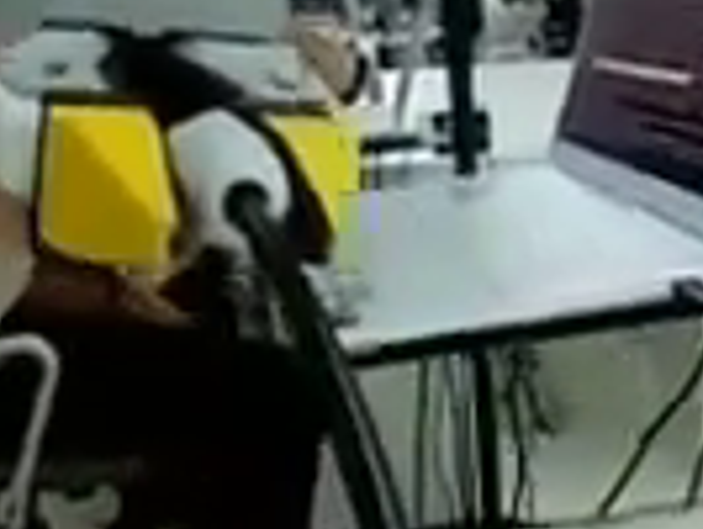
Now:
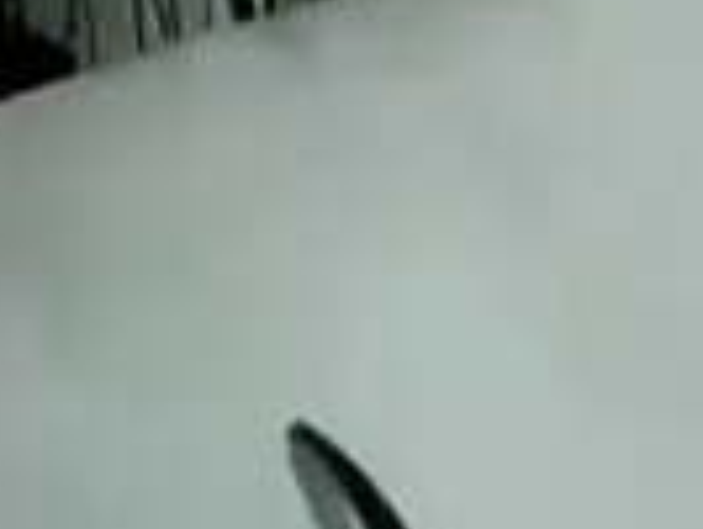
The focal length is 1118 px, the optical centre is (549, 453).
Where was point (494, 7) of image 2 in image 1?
out of view
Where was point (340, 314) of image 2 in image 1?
out of view
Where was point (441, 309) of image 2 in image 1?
out of view
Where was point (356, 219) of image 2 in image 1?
out of view
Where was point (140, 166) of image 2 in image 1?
out of view
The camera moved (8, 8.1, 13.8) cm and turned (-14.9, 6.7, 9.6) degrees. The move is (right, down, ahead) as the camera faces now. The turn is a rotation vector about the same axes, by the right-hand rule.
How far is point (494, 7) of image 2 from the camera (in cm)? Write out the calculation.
Match in image 1: out of view, so can't triangulate
Estimated depth ≈ 45.9 cm
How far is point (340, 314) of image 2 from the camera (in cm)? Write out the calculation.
Match in image 1: out of view, so can't triangulate
Estimated depth ≈ 27.2 cm
